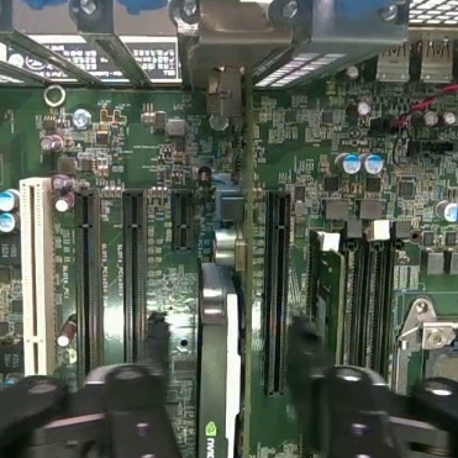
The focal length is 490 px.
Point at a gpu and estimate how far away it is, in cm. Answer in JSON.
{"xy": [219, 377], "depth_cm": 14.5}
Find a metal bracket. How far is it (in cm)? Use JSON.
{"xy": [225, 35], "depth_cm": 10.0}
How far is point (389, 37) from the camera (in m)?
0.100
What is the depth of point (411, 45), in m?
0.195
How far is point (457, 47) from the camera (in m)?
0.191
